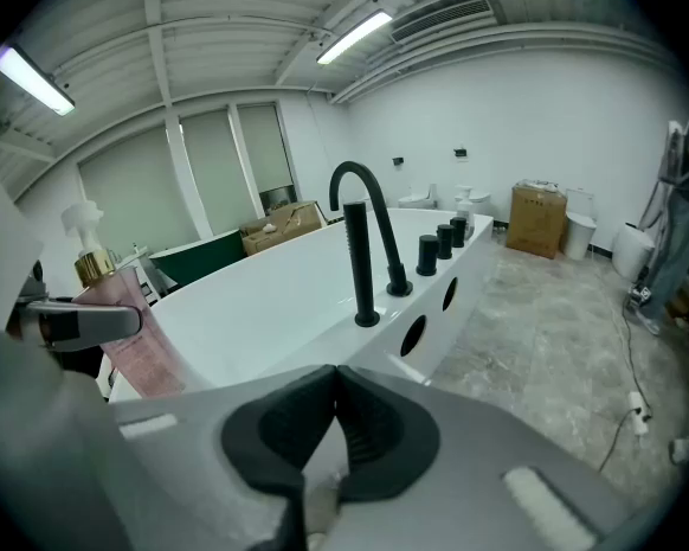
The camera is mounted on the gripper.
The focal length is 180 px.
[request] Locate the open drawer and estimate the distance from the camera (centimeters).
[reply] No open drawer in view.
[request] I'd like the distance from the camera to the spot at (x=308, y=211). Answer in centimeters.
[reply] 189 cm.
